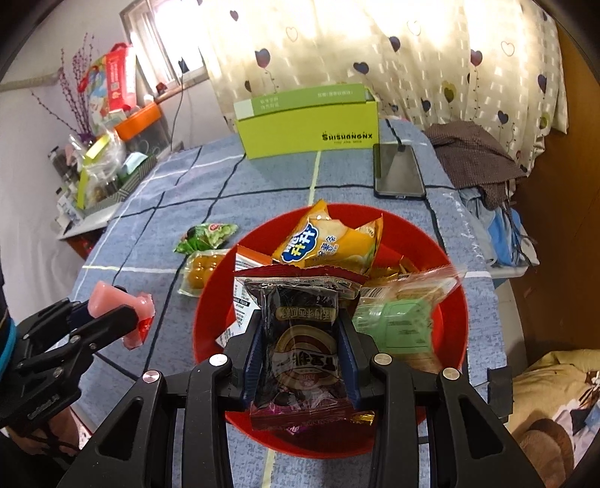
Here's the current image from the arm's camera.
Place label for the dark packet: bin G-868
Query: Say whether the green-label packet at pixel (401, 330) is located less than 300 mm from the camera that shot this. Yes or no?
Result: yes
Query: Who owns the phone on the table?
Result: Can't tell from the photo
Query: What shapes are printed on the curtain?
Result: Hearts
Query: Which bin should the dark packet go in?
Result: The dark packet should go in bin G-868.
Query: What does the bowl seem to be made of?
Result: Plastic
Query: Could you figure out which of point (404, 183) and the red bowl at pixel (456, 285) is farther away?
Result: Between point (404, 183) and the red bowl at pixel (456, 285), the one lying at greater depth is point (404, 183).
